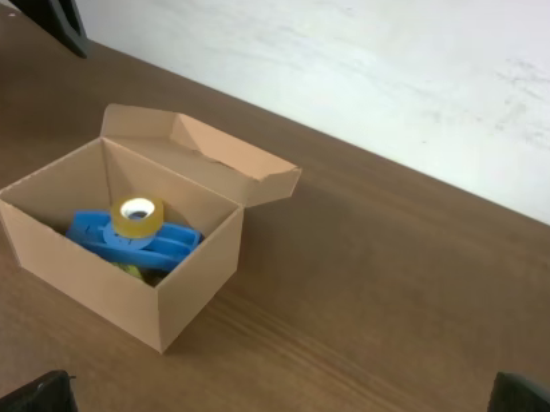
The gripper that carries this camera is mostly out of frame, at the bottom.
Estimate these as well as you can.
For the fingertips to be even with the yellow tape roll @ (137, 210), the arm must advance 373 mm.
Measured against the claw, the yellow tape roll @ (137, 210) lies left.
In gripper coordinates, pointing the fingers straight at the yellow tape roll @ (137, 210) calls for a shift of 167 mm to the left and 104 mm down.
